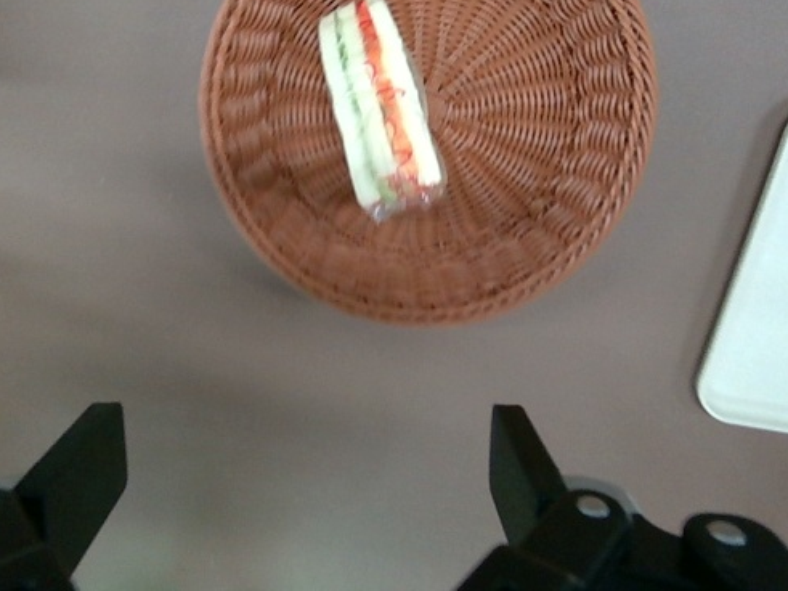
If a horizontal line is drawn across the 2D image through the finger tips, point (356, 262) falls above it.
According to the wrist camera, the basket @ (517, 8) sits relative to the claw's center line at 15 centimetres up.
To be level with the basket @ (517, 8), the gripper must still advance 29 centimetres.
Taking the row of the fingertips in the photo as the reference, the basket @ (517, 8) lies above it.
